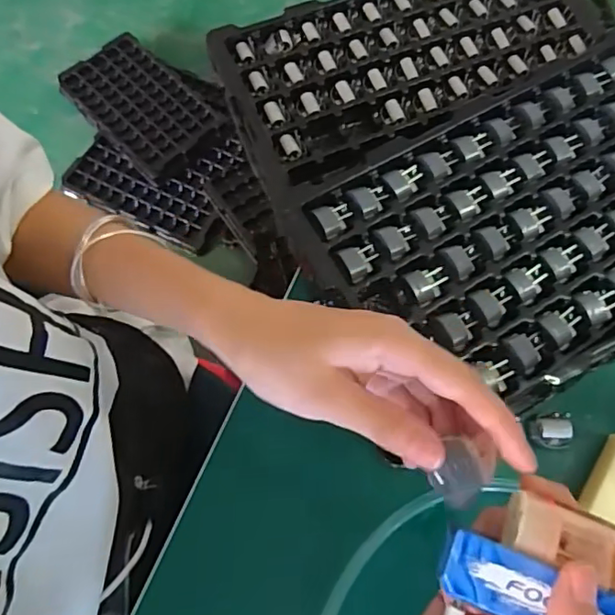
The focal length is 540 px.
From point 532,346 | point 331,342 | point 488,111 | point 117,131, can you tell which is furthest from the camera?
point 117,131

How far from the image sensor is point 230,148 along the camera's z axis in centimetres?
126.0

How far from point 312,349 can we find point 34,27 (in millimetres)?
1597

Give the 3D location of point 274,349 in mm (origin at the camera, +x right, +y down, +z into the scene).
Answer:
(-13, 16, 250)

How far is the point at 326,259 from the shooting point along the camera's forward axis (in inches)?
14.97

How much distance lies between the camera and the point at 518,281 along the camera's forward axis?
1.246ft

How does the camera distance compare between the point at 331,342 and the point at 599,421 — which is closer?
the point at 331,342

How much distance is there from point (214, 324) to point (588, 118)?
13.69 inches

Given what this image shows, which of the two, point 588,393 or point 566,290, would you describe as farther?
point 588,393

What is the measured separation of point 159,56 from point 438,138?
1.212m

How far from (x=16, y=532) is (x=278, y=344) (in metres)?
0.170

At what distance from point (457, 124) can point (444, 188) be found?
57mm

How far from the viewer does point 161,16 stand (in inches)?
56.43

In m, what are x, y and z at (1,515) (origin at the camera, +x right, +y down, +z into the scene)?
(-0.145, 0.095, 0.300)

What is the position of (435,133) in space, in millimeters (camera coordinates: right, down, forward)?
(101, -138, 402)

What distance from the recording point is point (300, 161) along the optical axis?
437mm

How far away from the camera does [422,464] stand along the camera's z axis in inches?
9.42

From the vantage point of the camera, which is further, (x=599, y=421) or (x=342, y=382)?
(x=599, y=421)

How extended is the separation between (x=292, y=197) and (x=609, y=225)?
0.781ft

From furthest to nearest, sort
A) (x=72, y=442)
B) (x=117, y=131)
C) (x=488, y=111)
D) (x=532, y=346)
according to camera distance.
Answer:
1. (x=117, y=131)
2. (x=488, y=111)
3. (x=532, y=346)
4. (x=72, y=442)

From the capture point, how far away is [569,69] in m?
0.415

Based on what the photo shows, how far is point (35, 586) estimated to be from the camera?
329 millimetres

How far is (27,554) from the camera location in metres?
0.318
